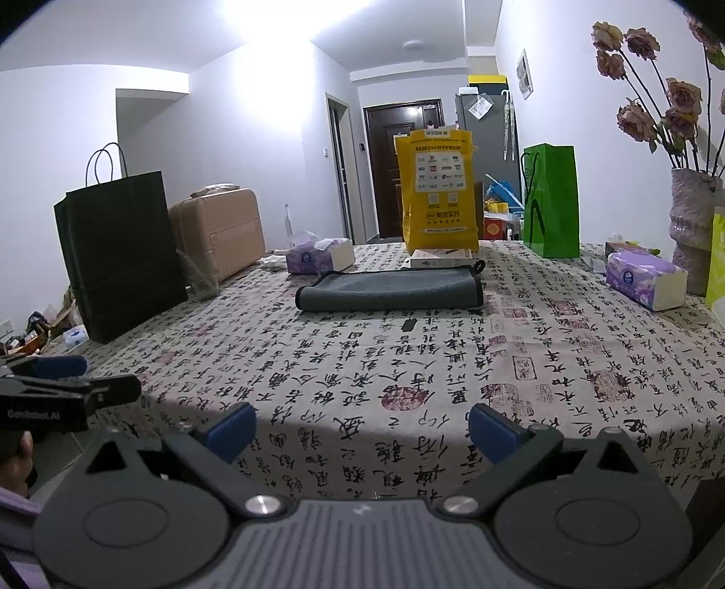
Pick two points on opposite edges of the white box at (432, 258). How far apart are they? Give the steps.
Actual size ≈ 13.3 cm
Edge pixels: (410, 258), (473, 258)
Apparent size = 473 − 410 = 63 px
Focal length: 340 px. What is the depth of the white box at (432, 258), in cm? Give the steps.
Depth = focal length × actual size ÷ apparent size = 340 × 13.3 ÷ 63 = 71.8 cm
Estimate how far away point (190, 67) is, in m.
2.513
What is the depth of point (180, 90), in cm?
261.1
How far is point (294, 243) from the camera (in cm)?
75.9
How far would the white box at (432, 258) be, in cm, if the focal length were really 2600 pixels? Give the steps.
Depth = focal length × actual size ÷ apparent size = 2600 × 13.3 ÷ 63 = 548.9 cm
